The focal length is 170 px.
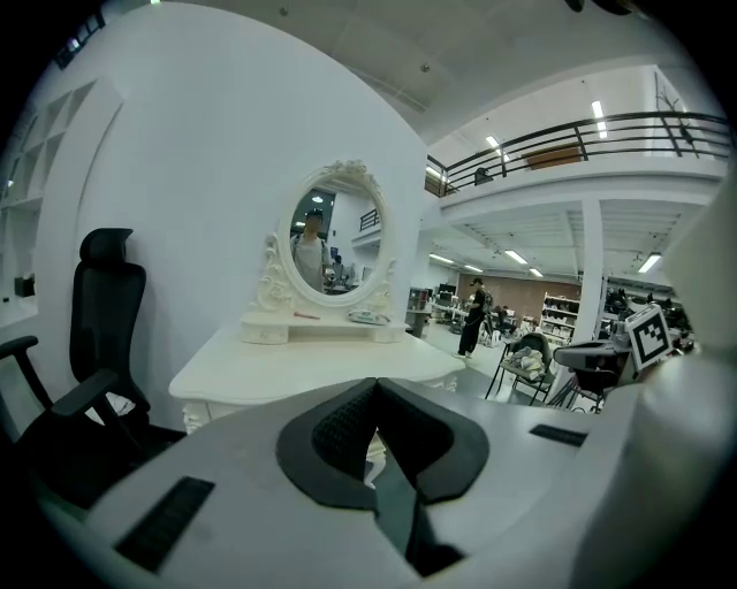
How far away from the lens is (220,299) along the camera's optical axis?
57.3 cm

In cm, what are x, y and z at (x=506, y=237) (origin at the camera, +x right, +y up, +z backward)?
(327.6, 144.4, -357.6)

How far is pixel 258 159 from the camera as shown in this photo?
53.1cm

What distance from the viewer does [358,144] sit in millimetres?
706

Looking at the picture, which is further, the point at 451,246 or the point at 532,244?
the point at 451,246

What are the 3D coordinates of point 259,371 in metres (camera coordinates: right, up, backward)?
(-0.316, -0.210, -0.415)

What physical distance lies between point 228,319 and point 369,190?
33.88 inches

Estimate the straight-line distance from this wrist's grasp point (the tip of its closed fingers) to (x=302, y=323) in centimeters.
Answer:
59.5

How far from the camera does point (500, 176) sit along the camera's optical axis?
97.12 inches

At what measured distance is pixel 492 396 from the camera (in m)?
1.64

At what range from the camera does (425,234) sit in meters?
4.32

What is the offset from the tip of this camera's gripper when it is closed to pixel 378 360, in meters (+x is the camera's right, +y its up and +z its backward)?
(0.011, -0.189, -0.518)

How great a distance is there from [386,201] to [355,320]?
1.990 feet

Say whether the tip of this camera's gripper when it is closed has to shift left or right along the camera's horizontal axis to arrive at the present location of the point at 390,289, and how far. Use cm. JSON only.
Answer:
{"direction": "right", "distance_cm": 8.6}

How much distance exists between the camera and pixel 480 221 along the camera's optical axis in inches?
107.21

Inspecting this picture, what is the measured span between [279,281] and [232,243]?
24.7 cm

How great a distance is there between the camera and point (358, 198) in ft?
2.58

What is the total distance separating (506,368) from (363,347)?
5.275 ft

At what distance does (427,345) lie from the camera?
86.1 cm

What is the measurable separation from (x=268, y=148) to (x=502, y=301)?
24.298 feet

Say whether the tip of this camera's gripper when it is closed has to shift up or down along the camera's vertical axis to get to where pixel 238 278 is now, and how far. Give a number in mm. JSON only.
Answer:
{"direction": "up", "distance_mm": 121}

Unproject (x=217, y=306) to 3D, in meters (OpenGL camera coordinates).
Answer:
(-0.633, -0.043, -0.569)

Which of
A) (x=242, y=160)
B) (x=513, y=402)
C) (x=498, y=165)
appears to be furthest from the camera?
(x=498, y=165)

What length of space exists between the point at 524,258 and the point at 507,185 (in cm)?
341.9

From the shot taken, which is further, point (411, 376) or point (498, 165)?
point (498, 165)

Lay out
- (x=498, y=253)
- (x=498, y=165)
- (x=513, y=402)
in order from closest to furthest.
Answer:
(x=513, y=402) < (x=498, y=165) < (x=498, y=253)

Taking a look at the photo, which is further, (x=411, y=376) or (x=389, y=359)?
(x=389, y=359)
